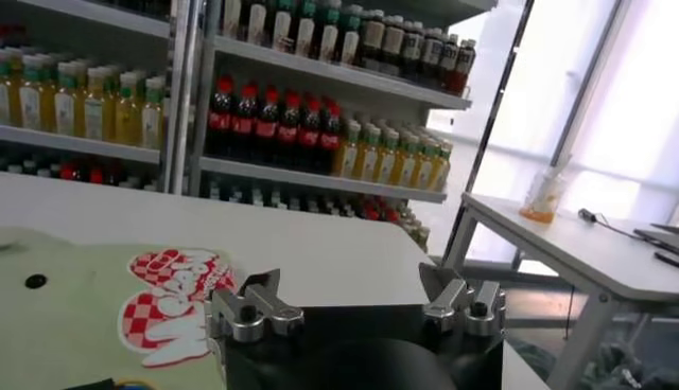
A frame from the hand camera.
Tell me the distance from the viewpoint to the spot at pixel 197,118. In m, please. Format: JSON
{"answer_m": 1.031}

Where in the image do you see the shirt, and how far from the camera (in m)? Format: JSON
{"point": [73, 317], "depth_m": 0.297}

